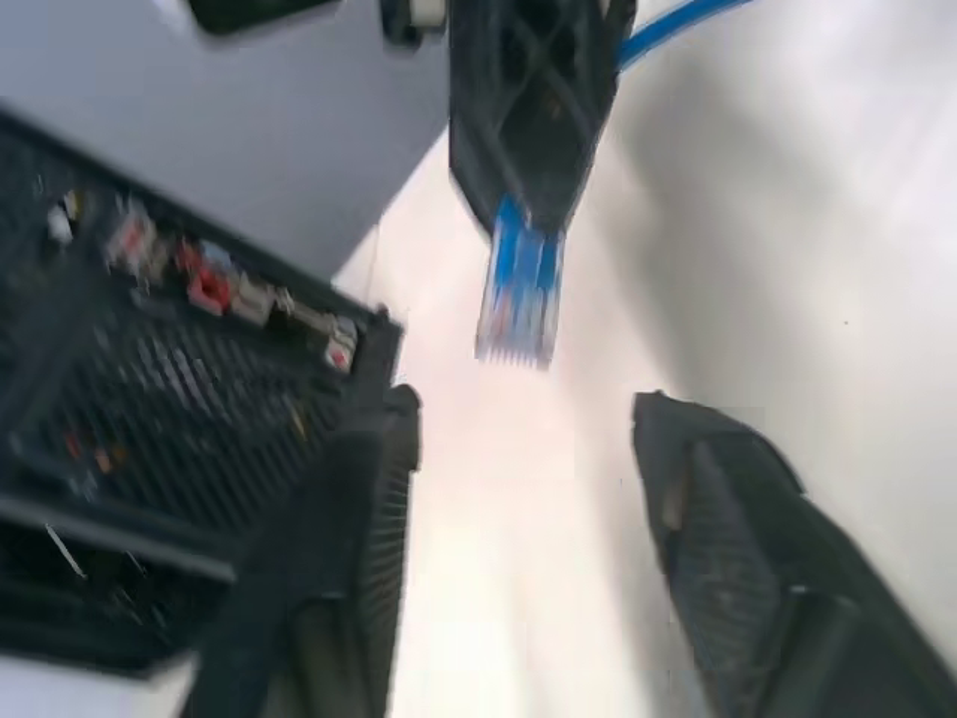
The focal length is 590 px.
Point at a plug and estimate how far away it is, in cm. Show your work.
Position in the image: (521, 301)
Edges: (486, 278), (560, 290)
Span in pixels = sqrt((560 - 486)^2 + (290 - 278)^2) = 75 px
Actual span: about 1.1 cm
Depth = focal length * actual span / span in pixels = 590 * 1.1 / 75 = 8.7 cm
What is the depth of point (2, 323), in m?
0.26
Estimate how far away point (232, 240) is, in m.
0.35
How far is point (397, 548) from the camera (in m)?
0.07
